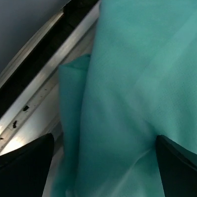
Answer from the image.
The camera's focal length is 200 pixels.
How far from the tips of my gripper is the teal cloth near (162, 67)?
a: 1.4 cm
b: 6.5 cm
c: 14.1 cm
d: 3.0 cm
Answer:
b
